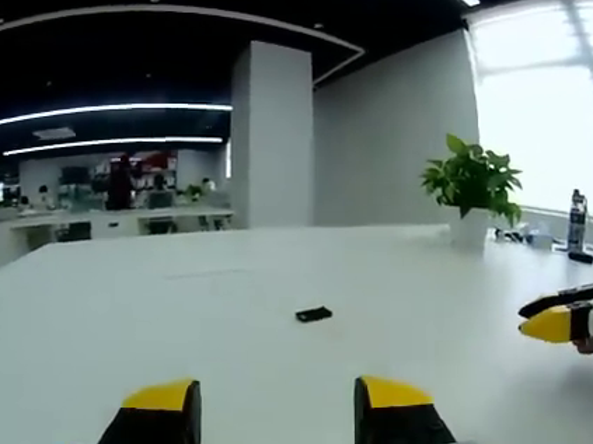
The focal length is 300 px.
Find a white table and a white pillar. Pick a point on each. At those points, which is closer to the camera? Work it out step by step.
White table: at (226, 311), depth ≈ 32.6 cm
White pillar: at (271, 132), depth ≈ 280.6 cm
Comparison: 32.6 < 280.6
Closer: white table
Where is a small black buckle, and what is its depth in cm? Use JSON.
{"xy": [313, 314], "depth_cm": 32.2}
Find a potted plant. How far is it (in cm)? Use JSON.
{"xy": [474, 184], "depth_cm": 71.8}
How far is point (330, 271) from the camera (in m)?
0.50
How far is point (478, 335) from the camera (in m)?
0.24
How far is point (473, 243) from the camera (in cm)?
74.1
